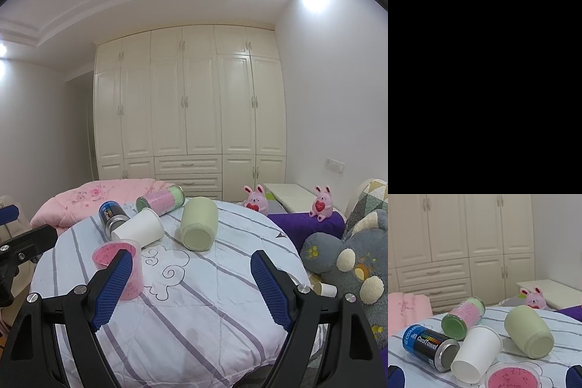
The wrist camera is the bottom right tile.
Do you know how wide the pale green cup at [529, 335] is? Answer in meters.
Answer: 0.071 m
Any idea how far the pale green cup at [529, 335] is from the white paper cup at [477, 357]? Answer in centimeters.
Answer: 10.5 cm
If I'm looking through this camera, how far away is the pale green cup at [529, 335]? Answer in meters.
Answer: 0.340 m
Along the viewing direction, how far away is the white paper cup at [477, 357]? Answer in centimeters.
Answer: 29.5 cm
